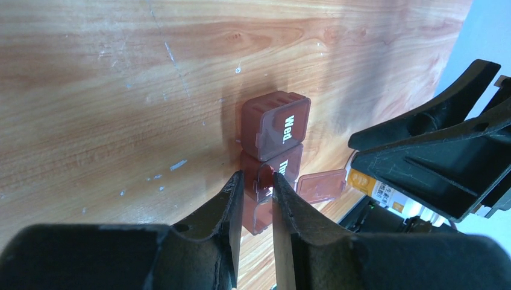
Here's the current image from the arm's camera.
Q1. How far does the strip at (278,124) sit to either side of the jaws?
A1. Right: 0.4 inches

Q2. Along the tool's pointing axis, how far past the tip is the strip at (278,124)?
A2. ~0.4 inches

